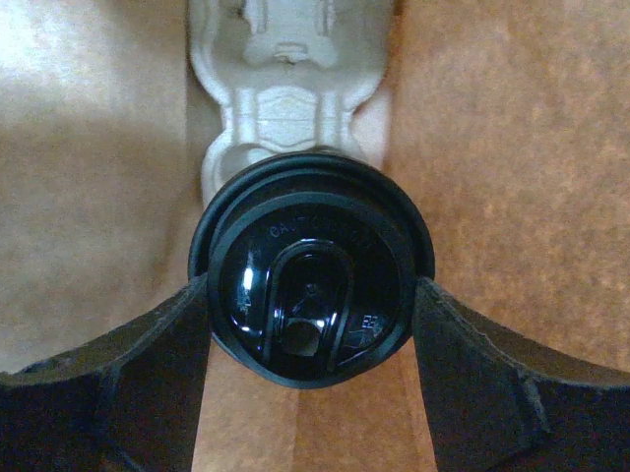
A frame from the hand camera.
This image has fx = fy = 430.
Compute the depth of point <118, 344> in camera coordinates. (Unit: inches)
Close to 3in.

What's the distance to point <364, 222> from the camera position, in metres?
Its depth is about 0.14m.

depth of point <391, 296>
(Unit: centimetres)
It's 14cm away.

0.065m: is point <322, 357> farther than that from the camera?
yep

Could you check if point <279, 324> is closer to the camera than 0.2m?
yep

